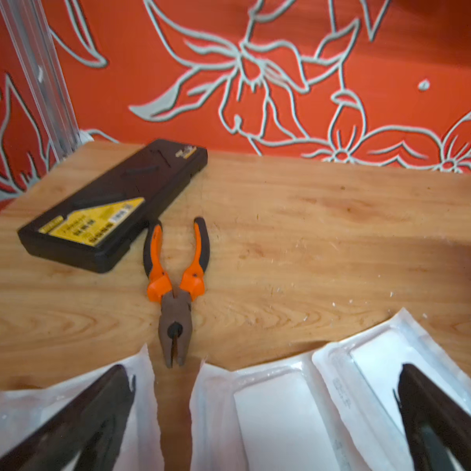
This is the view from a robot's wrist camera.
the yellow label near (94,221) lateral side ... left
